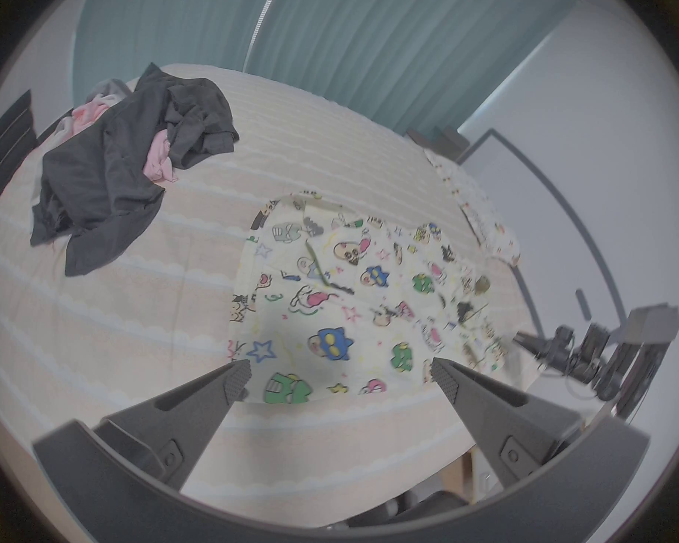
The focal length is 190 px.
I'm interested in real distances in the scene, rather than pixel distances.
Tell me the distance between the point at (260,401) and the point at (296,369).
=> 4.9 cm.
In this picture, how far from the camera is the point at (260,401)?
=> 15.7 cm.
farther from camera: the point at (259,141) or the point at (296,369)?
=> The point at (259,141).
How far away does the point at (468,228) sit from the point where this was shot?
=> 69.4 cm.
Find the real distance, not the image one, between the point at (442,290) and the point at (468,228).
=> 48.4 cm.
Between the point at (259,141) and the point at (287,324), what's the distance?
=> 42.3 cm.
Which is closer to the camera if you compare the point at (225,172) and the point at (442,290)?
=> The point at (225,172).
